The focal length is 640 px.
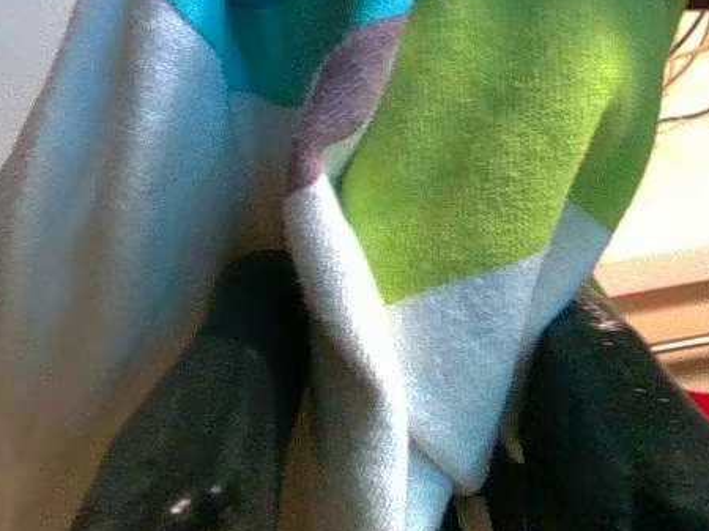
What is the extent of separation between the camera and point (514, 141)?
6.5 centimetres

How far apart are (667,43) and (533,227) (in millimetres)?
24

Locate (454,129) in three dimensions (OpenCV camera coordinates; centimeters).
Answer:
(1.0, -1.4, 6.6)

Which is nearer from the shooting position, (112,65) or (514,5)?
(514,5)

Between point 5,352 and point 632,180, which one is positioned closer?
point 632,180

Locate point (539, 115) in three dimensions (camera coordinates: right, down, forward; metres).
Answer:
(0.019, -0.015, 0.064)

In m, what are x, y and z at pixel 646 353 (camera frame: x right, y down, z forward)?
(0.031, 0.009, 0.069)

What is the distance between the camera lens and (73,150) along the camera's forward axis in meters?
0.091

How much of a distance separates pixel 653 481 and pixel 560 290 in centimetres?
2.3

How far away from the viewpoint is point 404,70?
0.217ft

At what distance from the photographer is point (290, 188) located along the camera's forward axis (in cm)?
6.9

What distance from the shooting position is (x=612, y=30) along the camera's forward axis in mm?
64

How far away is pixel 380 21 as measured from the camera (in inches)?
2.50

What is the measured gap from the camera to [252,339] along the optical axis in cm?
7.3

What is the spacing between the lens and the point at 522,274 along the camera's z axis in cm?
6.8

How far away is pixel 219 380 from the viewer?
6.7 cm

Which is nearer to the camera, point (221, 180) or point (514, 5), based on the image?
point (514, 5)

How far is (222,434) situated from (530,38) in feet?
0.163

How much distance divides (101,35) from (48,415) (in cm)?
6.1

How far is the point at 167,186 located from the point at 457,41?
42 mm

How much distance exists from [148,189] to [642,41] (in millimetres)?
61
